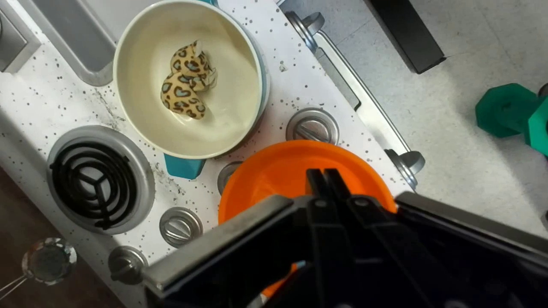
Say which is more distant from the camera: pixel x=350, y=29 or the leopard-print plush @ x=186, y=83. Reply in plain English.
Answer:
It's pixel x=350, y=29.
How far away does the orange bowl @ x=266, y=179 sit from the point where this was shot? Reply in plain English.
Answer:
Approximately 32.7 centimeters.
From this vantage point, how far off is the two-handled cream-and-teal pot @ x=226, y=116? Reply in plain English.
Answer:
Somewhere near 30.8 centimeters.
Distance from the two-handled cream-and-teal pot @ x=226, y=116 to the leopard-print plush @ x=186, y=83? Reply in plain English.
Answer:
~5.2 centimeters
is pixel x=488, y=14 closer than 100 centimeters to the camera
(Y/N)
Answer:
Y
Can you tell how far pixel x=447, y=17 is from the camera? Reply in plain English.
Answer:
Estimated at 78.4 centimeters.
Compare the depth of pixel x=160, y=215 and pixel x=242, y=15. Which is farther? Reply in plain English.
Answer:
Pixel x=160, y=215 sits farther back.
Less than 17 centimeters between the lens and pixel x=150, y=205? (Y/N)
Answer:
N
